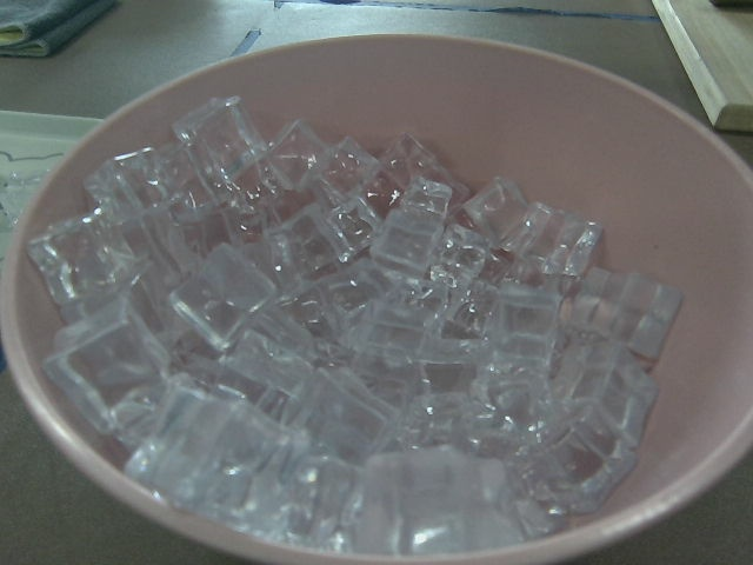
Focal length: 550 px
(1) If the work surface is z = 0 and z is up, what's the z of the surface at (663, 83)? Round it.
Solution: It's 0cm up.
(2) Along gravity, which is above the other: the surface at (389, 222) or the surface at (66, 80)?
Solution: The surface at (389, 222) is higher.
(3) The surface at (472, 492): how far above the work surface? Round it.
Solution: Its height is 8cm.
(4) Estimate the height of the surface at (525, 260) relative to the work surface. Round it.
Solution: Its height is 4cm.
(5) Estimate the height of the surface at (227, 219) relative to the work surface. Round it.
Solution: Its height is 6cm.
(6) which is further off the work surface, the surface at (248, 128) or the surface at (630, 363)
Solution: It's the surface at (248, 128).
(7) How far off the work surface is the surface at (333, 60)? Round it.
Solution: It's 9cm up.
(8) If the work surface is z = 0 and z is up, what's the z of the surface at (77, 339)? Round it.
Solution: Its height is 8cm.
